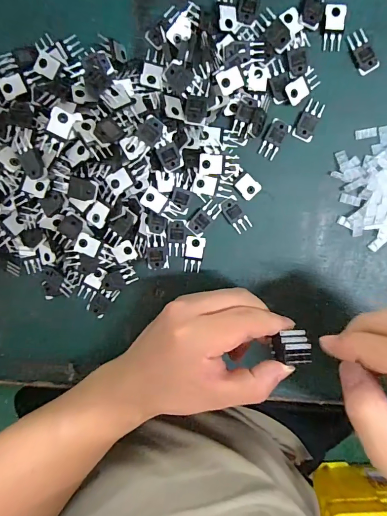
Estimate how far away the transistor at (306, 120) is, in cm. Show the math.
Edges: (316, 100), (299, 140)
Real size ≈ 3.3 cm
Apparent size = sqrt((316 - 299)^2 + (140 - 100)^2) = 43 px
Focal length ≈ 350 px
Distance from the camera = focal length * real size / apparent size = 350 * 3.3 / 43 = 26.9 cm
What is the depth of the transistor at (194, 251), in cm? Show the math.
Edges: (196, 235), (191, 272)
Real size ≈ 3.1 cm
Apparent size = sqrt((196 - 191)^2 + (272 - 235)^2) = 37 px
Distance from the camera = focal length * real size / apparent size = 350 * 3.1 / 37 = 29.3 cm
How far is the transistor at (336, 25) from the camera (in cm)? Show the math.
Edges: (336, 4), (332, 51)
Real size ≈ 3.6 cm
Apparent size = sqrt((336 - 332)^2 + (51 - 4)^2) = 47 px
Distance from the camera = focal length * real size / apparent size = 350 * 3.6 / 47 = 26.8 cm
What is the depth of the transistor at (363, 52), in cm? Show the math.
Edges: (351, 33), (371, 72)
Real size ≈ 3.3 cm
Apparent size = sqrt((371 - 351)^2 + (72 - 33)^2) = 44 px
Distance from the camera = focal length * real size / apparent size = 350 * 3.3 / 44 = 26.2 cm
